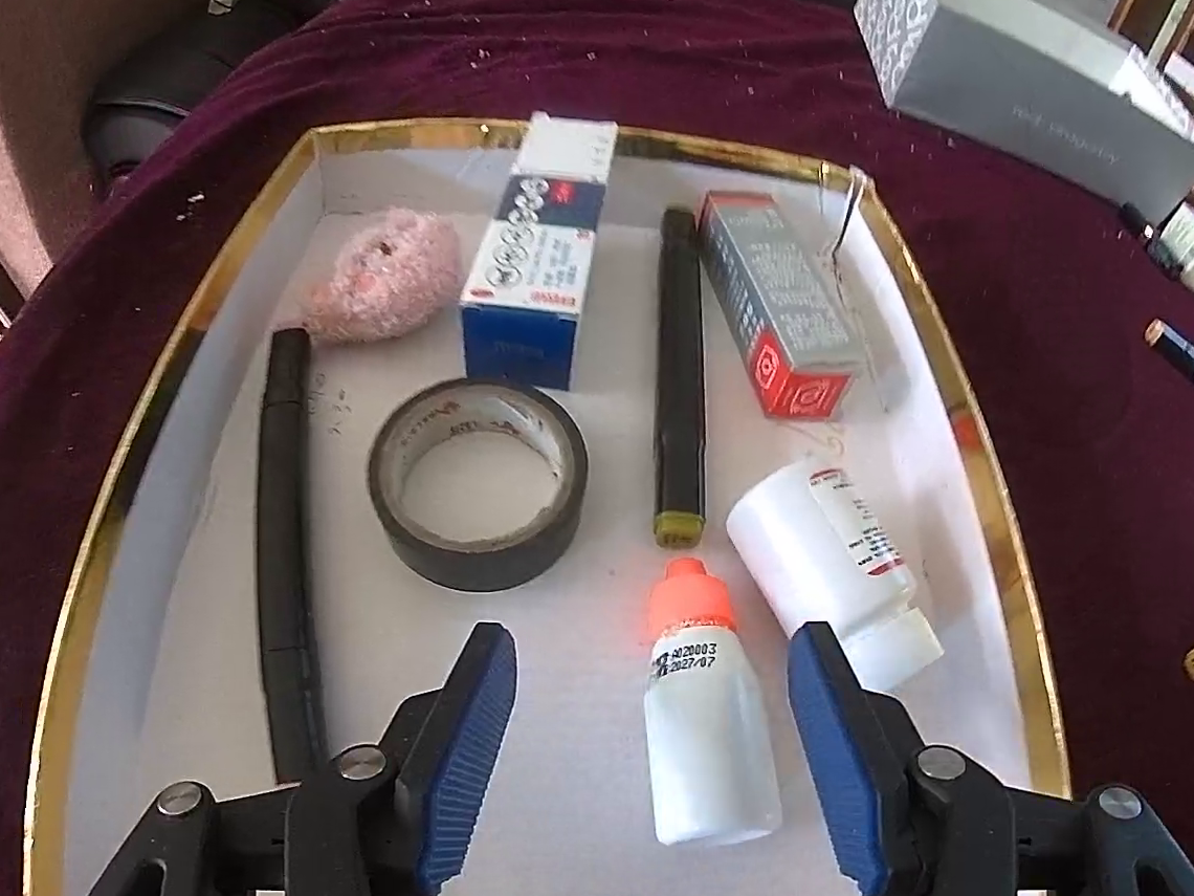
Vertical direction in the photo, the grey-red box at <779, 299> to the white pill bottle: down.
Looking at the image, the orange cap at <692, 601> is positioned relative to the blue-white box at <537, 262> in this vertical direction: down.
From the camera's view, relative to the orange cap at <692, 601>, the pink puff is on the left.
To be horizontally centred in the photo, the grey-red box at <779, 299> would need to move left.
